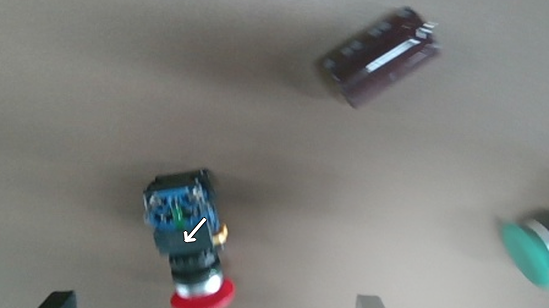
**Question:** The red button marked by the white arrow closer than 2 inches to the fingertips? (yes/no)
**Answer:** no

